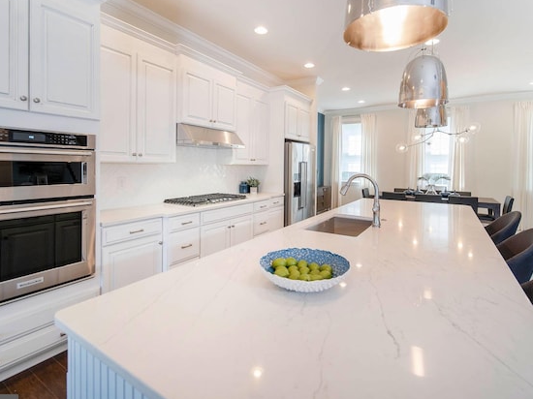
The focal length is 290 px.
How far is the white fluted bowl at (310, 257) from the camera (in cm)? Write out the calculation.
Edge pixels: (259, 264), (350, 264)
Actual span: about 34.0 cm
Span in the image = 350 - 259 = 91 px
Depth = focal length * actual span / span in the image = 290 * 34.0 / 91 = 108.4 cm
